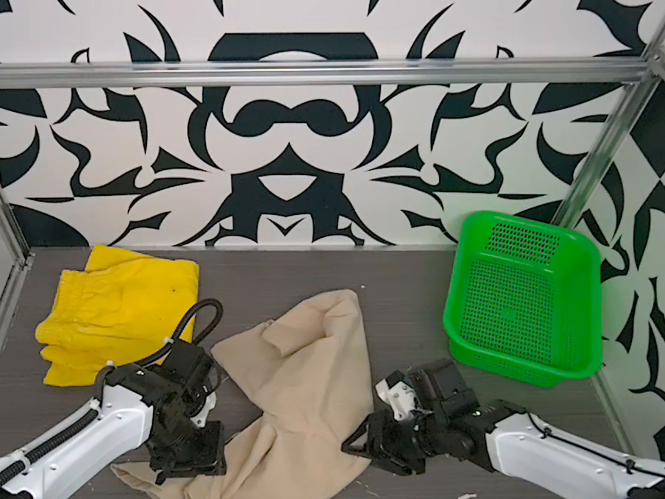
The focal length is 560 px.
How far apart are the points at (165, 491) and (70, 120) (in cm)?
69.2
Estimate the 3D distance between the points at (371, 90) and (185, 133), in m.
0.356
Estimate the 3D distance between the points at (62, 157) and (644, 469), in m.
1.045
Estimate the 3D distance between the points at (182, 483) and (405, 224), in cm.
75.9
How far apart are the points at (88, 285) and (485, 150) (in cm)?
83.5
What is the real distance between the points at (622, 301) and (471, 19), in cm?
57.5
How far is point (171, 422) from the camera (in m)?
0.656
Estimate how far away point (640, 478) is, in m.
0.486
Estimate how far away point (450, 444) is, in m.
0.683
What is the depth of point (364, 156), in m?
1.117
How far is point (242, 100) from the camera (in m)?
1.025
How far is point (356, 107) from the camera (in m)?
1.039
